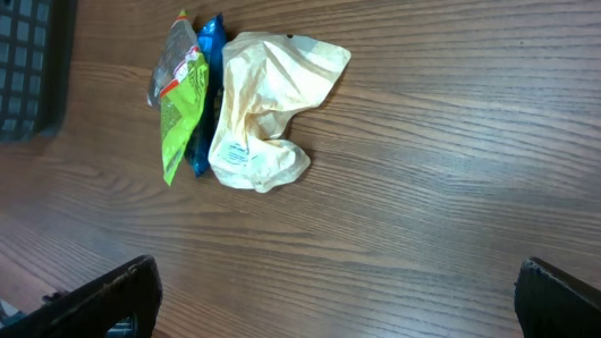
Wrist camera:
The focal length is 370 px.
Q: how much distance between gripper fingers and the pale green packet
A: About 14.2 inches
